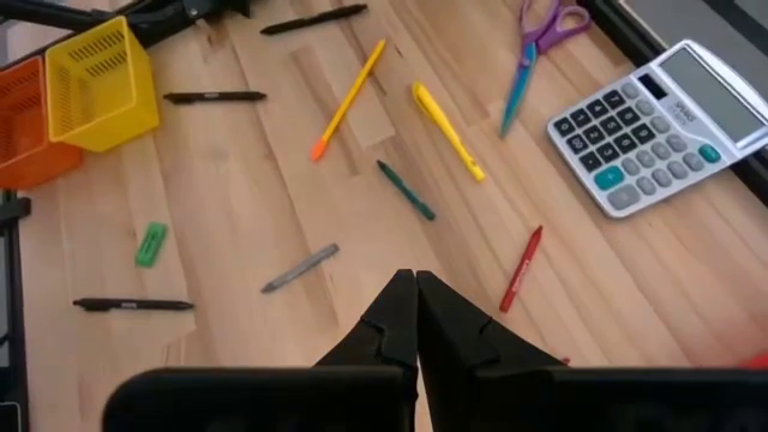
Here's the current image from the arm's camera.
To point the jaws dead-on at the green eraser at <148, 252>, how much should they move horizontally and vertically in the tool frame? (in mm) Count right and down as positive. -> -271, 131
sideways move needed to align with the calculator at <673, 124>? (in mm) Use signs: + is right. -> 254
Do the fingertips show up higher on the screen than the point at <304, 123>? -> no
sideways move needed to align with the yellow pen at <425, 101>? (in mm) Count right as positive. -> 37
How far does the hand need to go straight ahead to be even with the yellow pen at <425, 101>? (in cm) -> 34.4
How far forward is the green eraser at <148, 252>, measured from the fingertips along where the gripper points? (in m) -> 0.295
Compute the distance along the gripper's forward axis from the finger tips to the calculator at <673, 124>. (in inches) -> 10.3
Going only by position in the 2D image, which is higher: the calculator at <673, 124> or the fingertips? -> the calculator at <673, 124>
